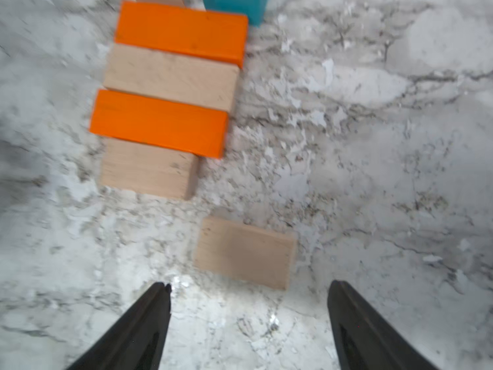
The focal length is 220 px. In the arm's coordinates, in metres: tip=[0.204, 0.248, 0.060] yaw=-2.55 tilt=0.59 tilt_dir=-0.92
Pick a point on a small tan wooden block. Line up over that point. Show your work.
Small tan wooden block: pixel (244, 252)
Spot straight below the gripper: (246, 270)
Offset right in the picture: about -0.001 m
Offset up in the picture: about 0.009 m
Picture right, in the arm's axes = (cos(yaw), sin(yaw)) = (cos(-2.55), sin(-2.55)) = (-0.830, -0.558)
Picture up, in the arm's axes = (-sin(yaw), cos(yaw)) = (0.558, -0.830)
Move = offset right * picture right + offset up * picture up = -0.001 * (-0.830, -0.558) + 0.009 * (0.558, -0.830) = (0.006, -0.007) m
Target = tip + move = (0.204, 0.248) + (0.006, -0.007) = (0.210, 0.241) m
Distance to move = sqrt(0.006^2 + (-0.007)^2) = 0.009 m
Already lined up (within 0.02 m)? 0.009 < 0.02, so yes
